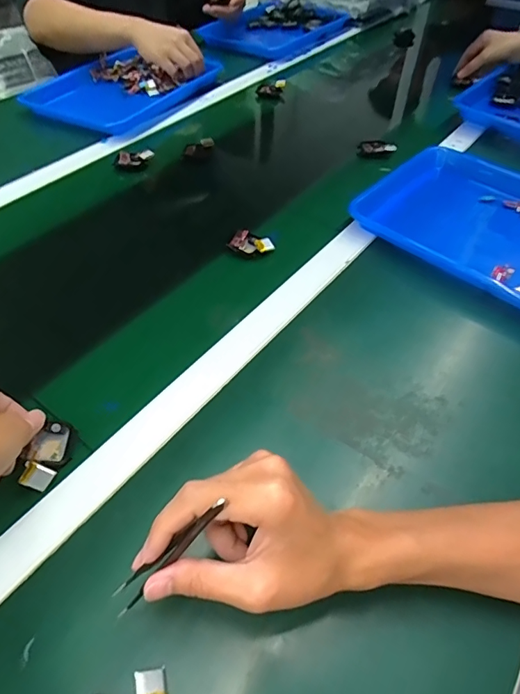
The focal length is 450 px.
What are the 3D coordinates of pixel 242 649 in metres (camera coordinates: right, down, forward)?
(-0.011, 0.203, 0.303)

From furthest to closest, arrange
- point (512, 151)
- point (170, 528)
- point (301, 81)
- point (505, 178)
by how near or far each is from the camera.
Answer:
point (301, 81)
point (512, 151)
point (505, 178)
point (170, 528)

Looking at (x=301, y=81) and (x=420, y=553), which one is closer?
(x=420, y=553)

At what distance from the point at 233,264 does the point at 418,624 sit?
1.299 feet

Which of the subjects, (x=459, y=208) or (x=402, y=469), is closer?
(x=402, y=469)

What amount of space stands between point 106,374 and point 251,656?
257mm

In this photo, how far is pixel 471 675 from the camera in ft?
0.936

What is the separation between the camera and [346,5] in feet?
3.607

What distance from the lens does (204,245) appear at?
1.584m

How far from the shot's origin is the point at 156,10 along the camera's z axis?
3.603 ft

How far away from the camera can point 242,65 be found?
100.8 cm

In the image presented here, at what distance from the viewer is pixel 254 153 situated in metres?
2.485

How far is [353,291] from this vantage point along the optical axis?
52.5 cm

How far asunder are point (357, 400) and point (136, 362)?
213mm

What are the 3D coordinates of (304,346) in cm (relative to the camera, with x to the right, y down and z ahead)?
(4.5, 0.0, 45.6)

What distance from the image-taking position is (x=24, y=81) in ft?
6.236

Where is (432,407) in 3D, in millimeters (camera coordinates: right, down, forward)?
(161, 57, 420)

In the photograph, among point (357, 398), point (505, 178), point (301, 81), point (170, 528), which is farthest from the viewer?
point (301, 81)

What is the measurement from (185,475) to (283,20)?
1.169 metres

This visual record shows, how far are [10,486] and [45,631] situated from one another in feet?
0.355

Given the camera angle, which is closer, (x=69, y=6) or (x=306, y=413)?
(x=306, y=413)

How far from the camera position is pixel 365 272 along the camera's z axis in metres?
0.550

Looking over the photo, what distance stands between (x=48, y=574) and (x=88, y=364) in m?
0.178
